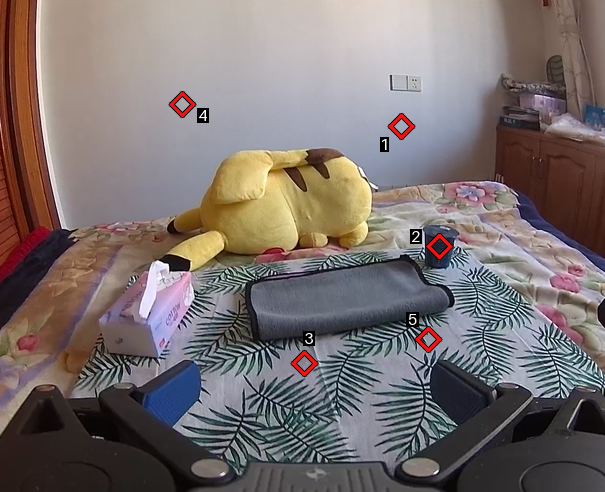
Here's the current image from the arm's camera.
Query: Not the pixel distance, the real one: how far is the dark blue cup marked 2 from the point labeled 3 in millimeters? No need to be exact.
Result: Approx. 346 mm.
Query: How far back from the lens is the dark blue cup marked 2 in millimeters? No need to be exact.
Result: Approx. 608 mm.
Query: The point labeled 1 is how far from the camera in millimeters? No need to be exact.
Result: Approx. 1738 mm.
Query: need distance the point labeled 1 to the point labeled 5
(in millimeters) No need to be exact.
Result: Approx. 1544 mm.
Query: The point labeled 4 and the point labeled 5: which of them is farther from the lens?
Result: The point labeled 4.
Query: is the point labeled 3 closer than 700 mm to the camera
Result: Yes.
